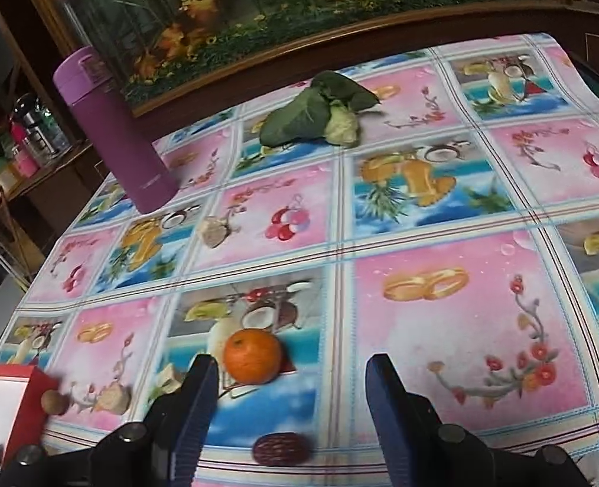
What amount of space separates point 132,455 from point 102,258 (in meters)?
0.394

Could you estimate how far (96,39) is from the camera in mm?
1140

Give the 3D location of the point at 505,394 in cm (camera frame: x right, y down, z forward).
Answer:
(10.2, 7.1, 14.6)

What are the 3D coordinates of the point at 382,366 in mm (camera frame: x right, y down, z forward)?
(26, 38, 106)

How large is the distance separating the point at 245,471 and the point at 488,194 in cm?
25.1

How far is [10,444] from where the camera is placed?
0.606 ft

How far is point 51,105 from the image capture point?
4.103ft

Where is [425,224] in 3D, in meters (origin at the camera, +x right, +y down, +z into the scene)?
(0.090, -0.014, 0.251)

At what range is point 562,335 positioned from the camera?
15.3 cm

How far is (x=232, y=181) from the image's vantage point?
41.2 cm

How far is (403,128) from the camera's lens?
0.368 metres

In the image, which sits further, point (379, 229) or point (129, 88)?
point (129, 88)

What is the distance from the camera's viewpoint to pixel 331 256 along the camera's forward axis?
0.259 meters

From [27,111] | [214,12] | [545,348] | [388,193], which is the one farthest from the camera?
[27,111]

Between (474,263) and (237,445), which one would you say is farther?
(474,263)

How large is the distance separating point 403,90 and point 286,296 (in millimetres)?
308

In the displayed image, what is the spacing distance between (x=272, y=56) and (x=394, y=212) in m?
1.030

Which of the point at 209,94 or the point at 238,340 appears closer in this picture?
the point at 238,340

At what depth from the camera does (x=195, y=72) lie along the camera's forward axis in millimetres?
1194

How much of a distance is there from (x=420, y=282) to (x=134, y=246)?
317 mm

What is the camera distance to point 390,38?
3.282 feet

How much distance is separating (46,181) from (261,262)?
1552 mm

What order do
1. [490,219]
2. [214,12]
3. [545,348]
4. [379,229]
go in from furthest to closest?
1. [214,12]
2. [379,229]
3. [490,219]
4. [545,348]
